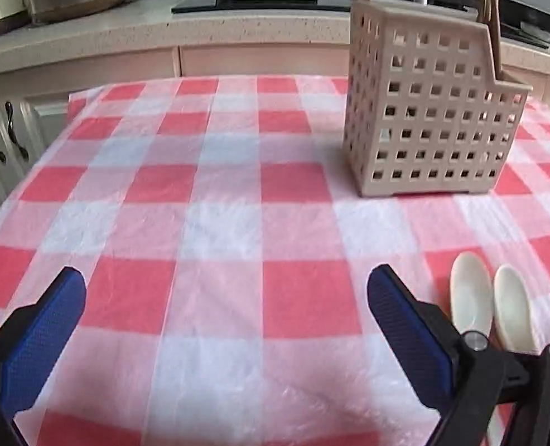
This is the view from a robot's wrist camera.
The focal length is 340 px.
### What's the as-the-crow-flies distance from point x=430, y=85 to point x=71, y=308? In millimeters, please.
240 millimeters

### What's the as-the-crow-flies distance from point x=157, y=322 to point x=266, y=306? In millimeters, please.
64 millimeters

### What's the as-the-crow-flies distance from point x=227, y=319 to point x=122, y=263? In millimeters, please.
83 millimeters

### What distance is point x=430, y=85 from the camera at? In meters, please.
0.207 meters

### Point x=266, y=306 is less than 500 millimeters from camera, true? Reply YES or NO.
YES

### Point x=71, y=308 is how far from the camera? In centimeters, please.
9.7 centimeters

